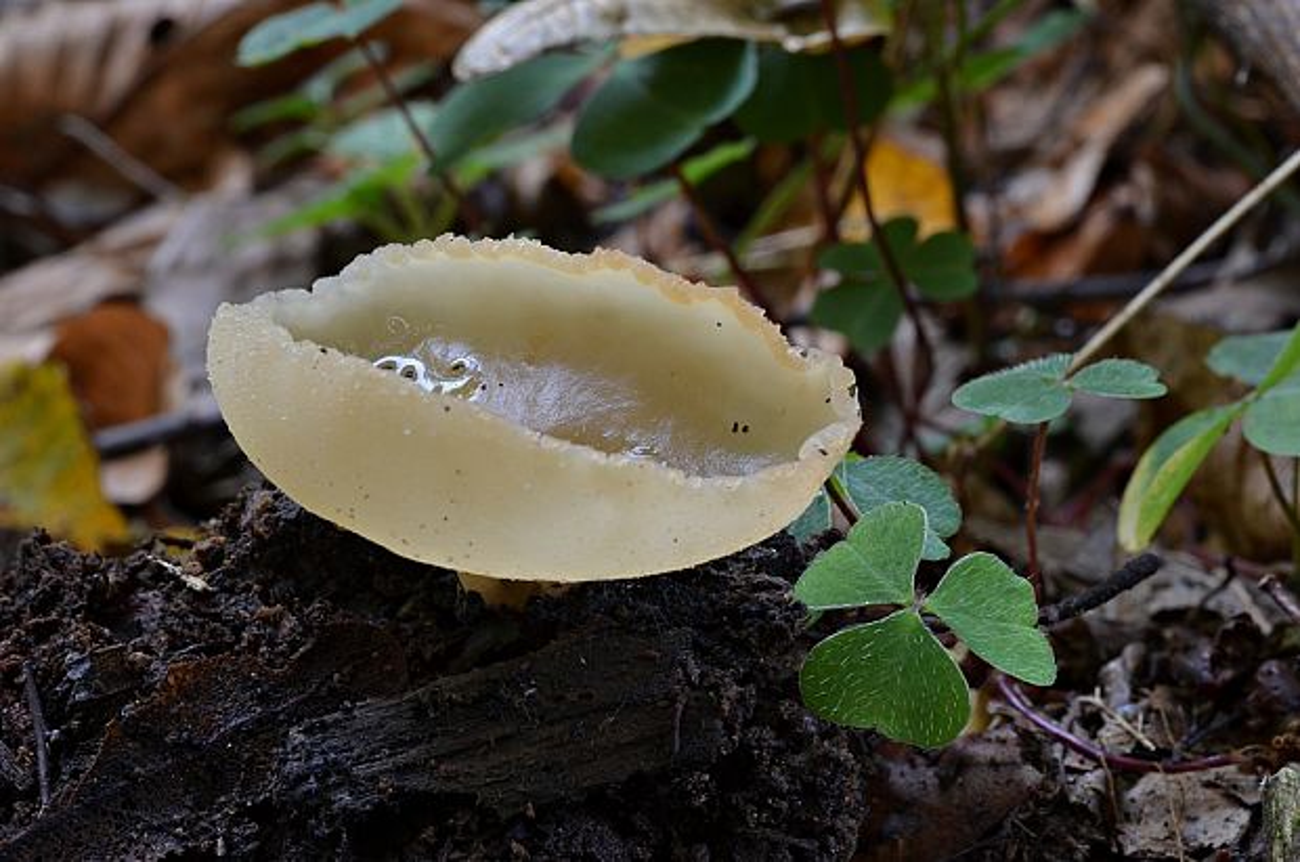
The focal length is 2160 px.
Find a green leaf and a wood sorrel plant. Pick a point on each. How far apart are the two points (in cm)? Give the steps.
Green leaf: pixel (661, 105), depth ≈ 23.6 cm
Wood sorrel plant: pixel (906, 640), depth ≈ 16.3 cm
Difference in the image plane ≈ 5.4 cm
Depth difference = 23.6 - 16.3 = 7.3 cm
Straight-line distance = sqrt(difference in the image plane^2 + depth difference^2) = sqrt(5.4^2 + 7.3^2) = 9.1 cm
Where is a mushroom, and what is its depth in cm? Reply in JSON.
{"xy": [529, 407], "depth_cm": 17.2}
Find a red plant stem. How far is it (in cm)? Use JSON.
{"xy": [1099, 751], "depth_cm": 18.1}
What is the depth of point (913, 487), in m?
0.18
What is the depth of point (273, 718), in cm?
16.3
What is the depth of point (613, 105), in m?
0.24
